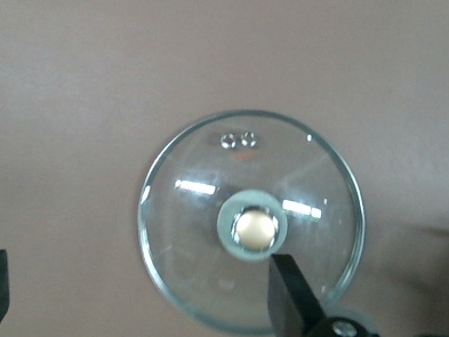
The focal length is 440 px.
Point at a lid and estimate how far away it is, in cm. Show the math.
Position in the image: (186, 254)
Edges: (150, 273), (349, 168)
Apparent span = sqrt((349 - 150)^2 + (273 - 168)^2) = 225 px
True span: about 24.3 cm
Distance from the camera = focal length * true span / apparent span = 440 * 24.3 / 225 = 47.5 cm
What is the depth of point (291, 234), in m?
0.48
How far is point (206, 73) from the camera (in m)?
0.50
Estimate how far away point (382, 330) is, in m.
0.46
